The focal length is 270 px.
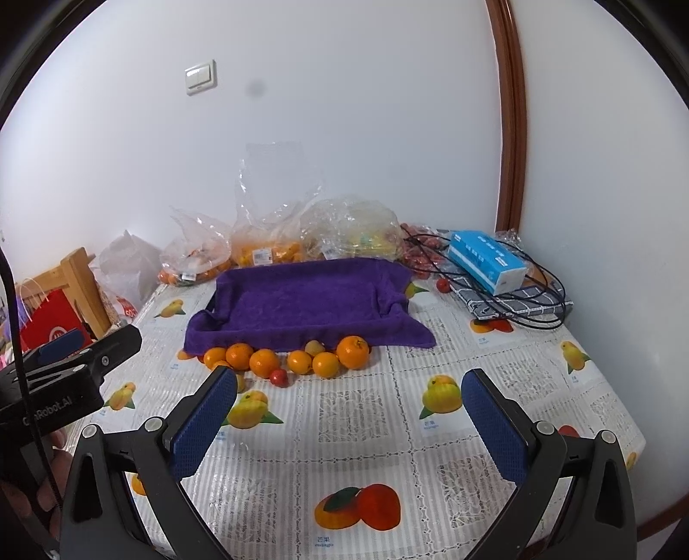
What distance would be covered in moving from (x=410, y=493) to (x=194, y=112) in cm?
85.9

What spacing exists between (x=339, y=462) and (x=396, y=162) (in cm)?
63.9

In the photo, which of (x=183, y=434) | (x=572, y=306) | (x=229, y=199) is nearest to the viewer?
(x=183, y=434)

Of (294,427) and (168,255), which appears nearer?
(294,427)

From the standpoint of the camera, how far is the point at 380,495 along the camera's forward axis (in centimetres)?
20.4

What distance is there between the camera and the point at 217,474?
0.218 metres

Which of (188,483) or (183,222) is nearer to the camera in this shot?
(188,483)

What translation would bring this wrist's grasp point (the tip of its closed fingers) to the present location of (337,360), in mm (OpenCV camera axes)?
(-17, 50, 208)

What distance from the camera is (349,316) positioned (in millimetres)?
439

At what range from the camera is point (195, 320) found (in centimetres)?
39.0

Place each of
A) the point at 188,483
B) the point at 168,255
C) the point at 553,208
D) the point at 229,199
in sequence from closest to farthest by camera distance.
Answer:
1. the point at 188,483
2. the point at 553,208
3. the point at 168,255
4. the point at 229,199

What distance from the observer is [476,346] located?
0.361 metres

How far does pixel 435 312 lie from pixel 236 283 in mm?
397

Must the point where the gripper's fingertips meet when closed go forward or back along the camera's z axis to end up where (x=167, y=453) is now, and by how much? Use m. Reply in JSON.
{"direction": "back", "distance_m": 0.076}

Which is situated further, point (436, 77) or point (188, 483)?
point (436, 77)

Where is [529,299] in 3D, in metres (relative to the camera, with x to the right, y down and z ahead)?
(0.344, 0.012, 0.425)

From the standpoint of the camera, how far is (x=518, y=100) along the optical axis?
0.445 metres

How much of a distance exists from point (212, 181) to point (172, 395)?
547 millimetres

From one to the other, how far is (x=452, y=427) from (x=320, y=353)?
192 mm

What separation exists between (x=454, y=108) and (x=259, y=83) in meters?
0.494

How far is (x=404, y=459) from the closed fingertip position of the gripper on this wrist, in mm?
181

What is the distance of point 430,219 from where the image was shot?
691mm

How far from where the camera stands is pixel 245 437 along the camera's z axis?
0.260 meters

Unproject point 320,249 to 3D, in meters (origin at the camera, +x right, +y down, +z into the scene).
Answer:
(-0.064, -0.095, 0.565)

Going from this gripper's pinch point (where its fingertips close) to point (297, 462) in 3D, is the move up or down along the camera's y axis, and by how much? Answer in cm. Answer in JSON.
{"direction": "down", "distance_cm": 14.4}

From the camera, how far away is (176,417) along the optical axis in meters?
0.066

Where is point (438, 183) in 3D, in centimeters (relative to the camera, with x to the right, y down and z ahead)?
(23.6, -29.1, 63.6)
